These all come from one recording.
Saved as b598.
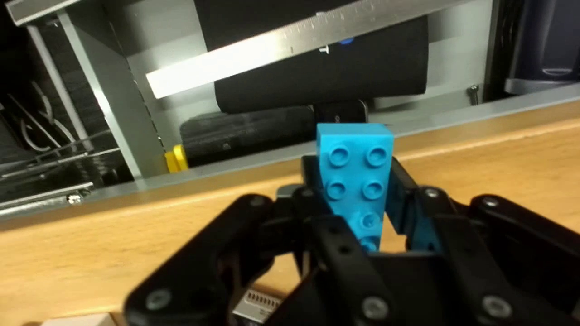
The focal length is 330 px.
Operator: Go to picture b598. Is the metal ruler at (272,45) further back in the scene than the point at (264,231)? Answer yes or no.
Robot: Yes.
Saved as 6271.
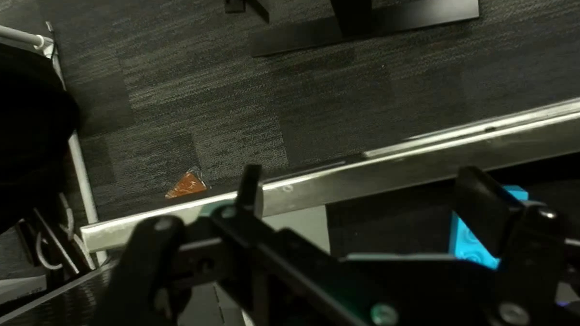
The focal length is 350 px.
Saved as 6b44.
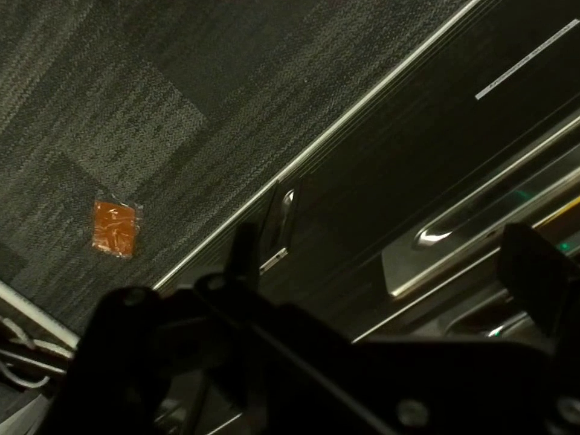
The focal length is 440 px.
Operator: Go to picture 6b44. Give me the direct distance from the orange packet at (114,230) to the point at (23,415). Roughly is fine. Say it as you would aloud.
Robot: Eighty-one centimetres.
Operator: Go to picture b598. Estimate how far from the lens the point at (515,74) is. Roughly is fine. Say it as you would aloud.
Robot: Twenty-eight centimetres.
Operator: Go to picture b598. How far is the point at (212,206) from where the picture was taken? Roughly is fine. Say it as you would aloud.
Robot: Twenty-three centimetres.
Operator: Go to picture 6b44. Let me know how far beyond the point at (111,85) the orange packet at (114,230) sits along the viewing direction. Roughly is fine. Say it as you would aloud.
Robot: Eighteen centimetres.
